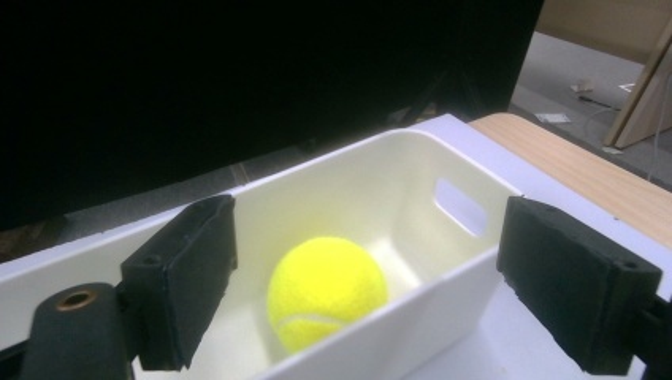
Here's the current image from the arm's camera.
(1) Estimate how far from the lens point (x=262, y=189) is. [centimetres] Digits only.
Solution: 18.6
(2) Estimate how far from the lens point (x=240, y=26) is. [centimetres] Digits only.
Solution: 91.8
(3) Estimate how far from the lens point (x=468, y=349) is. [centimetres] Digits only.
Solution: 20.3
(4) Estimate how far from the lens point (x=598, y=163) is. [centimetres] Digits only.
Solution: 36.7
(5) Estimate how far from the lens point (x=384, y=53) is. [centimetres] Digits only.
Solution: 115.2
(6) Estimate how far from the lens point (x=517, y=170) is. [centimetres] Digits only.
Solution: 32.7
